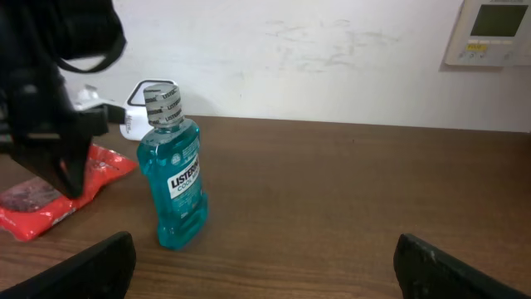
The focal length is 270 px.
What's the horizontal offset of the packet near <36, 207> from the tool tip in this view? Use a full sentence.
To be in line with the packet near <36, 207>, the fingertips should slide 10.4 inches left.
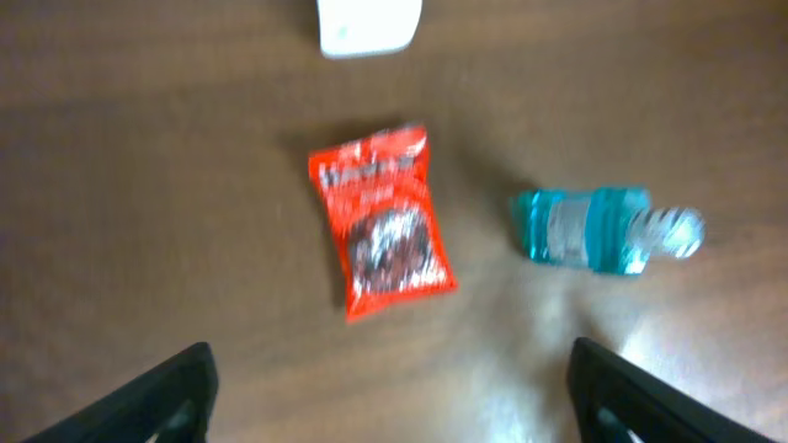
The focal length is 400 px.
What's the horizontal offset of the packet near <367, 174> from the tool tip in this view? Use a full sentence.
To be in line with the packet near <367, 174>, the fingertips should slide 1.0 inches left.
